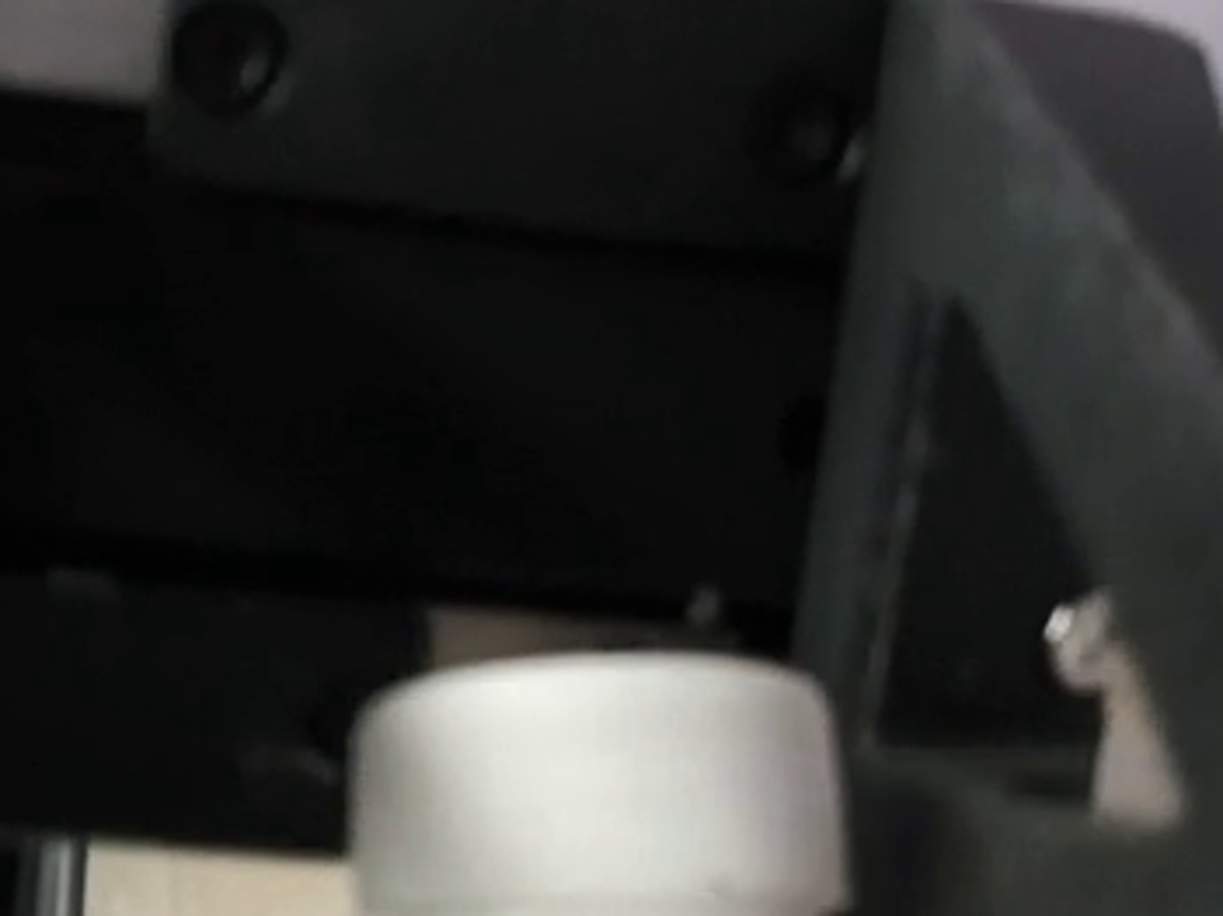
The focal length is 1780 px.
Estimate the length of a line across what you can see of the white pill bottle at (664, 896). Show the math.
Physical size ≈ 2.4 cm
Opposite edges: (360, 896), (844, 896)
Size in the image = 844 − 360 = 484 px
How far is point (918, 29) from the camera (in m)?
0.110
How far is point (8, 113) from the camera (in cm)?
12.1
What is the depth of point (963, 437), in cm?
10.7
